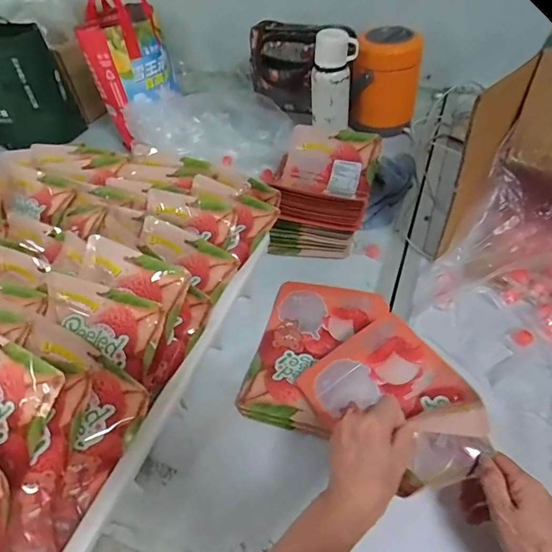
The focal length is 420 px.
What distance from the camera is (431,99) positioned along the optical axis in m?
1.175

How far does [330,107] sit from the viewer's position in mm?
924

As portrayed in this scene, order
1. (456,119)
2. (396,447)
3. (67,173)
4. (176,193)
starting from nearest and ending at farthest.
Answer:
(396,447) → (176,193) → (67,173) → (456,119)

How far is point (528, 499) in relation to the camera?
0.368 m

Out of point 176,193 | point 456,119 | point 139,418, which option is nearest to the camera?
point 139,418

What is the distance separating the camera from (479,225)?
67.3 cm

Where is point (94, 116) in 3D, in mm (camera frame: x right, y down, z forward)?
(-510, -449, 1187)

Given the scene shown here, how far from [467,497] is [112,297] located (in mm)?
432

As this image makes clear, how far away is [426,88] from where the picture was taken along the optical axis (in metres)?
1.199

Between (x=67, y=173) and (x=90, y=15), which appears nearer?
(x=67, y=173)

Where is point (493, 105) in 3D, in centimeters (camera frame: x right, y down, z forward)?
(33.6, -26.4, 65.4)

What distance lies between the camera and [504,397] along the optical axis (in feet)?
1.777

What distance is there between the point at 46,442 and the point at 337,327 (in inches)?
15.28

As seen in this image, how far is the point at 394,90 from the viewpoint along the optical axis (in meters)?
0.903

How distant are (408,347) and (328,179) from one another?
0.376m

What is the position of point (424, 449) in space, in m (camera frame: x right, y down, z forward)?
(0.155, 0.181, 0.443)

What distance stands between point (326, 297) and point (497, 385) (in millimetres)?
261

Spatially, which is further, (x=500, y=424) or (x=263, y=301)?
(x=263, y=301)

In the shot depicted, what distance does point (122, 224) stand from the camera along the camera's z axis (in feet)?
2.061

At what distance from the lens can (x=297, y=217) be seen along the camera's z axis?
71.0 centimetres

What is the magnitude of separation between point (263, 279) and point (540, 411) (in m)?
0.421

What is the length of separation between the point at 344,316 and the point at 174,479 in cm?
31.5

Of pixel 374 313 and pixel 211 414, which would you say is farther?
pixel 374 313
